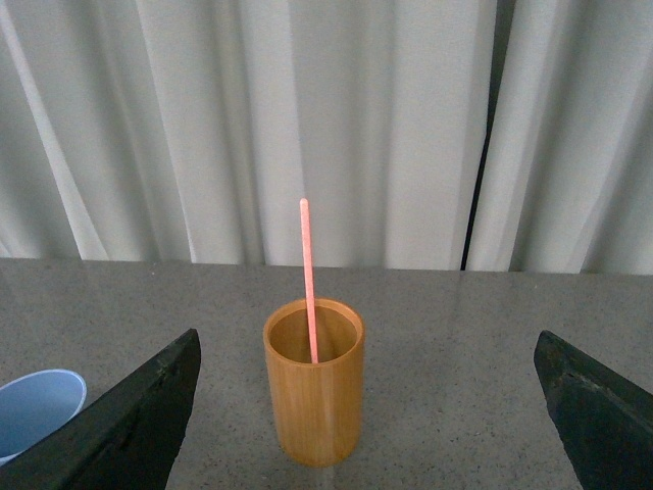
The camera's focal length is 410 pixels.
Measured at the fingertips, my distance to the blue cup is 346 mm.
